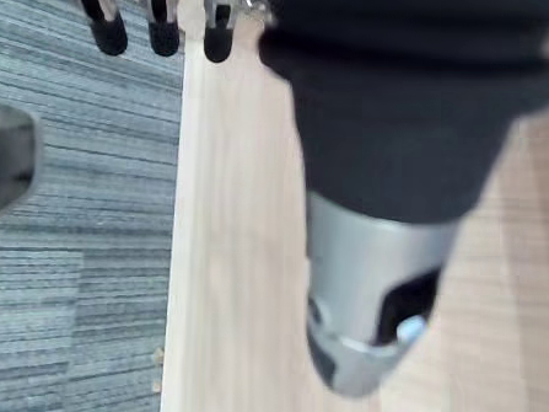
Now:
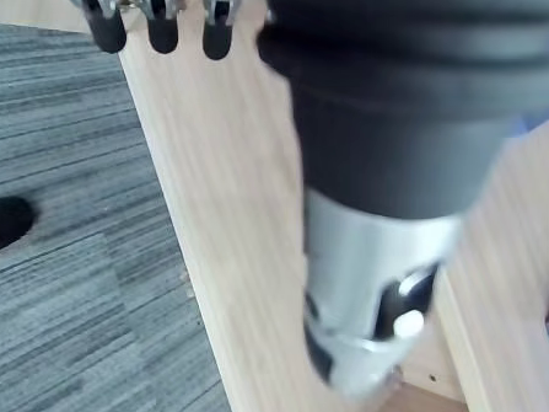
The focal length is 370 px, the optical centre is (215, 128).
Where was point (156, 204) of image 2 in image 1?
[160, 245]
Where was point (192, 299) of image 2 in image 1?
[155, 395]
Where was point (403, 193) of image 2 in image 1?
on the gripper
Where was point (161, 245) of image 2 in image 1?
[146, 301]
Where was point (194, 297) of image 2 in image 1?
[160, 393]
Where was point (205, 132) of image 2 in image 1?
[251, 178]
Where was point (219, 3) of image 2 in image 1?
on the gripper
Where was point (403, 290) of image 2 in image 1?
on the gripper
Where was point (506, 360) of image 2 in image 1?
out of view
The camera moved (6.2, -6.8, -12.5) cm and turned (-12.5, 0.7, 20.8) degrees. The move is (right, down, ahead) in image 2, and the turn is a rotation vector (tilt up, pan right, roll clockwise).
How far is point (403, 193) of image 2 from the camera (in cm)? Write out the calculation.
Same point in image 1: it moves with the camera, so can't triangulate
Estimated depth ≈ 5.0 cm
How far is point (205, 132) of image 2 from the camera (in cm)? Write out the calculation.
Same point in image 1: (251, 178)
Lens distortion: small
Without the rotation = (251, 178) rotated by (12.5, -0.7, -20.8) degrees = (247, 83)
Shift in y = 83 − 132 = -49 px
Pixels from centre = 83 − 128 = -45 px
Depth = (focal length × move down − pixels from centre × move ahead) / shift = (370 × (-6.8) − (-45) × (-12.5)) / (-49) = (-2516 − 562.5) / (-49) = -3078.5 / (-49) = 62.8 cm
